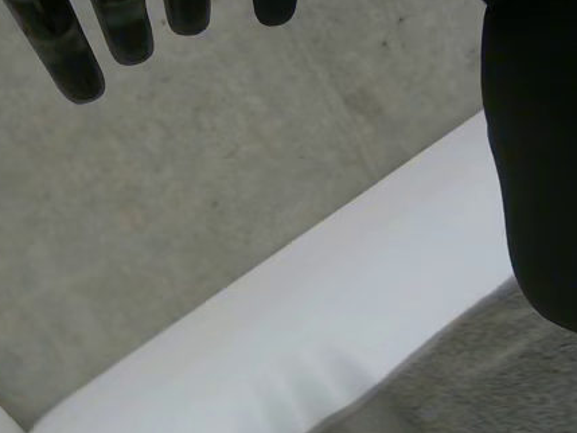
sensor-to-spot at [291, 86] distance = 27 inches
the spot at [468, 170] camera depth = 24 inches
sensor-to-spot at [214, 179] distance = 27 inches
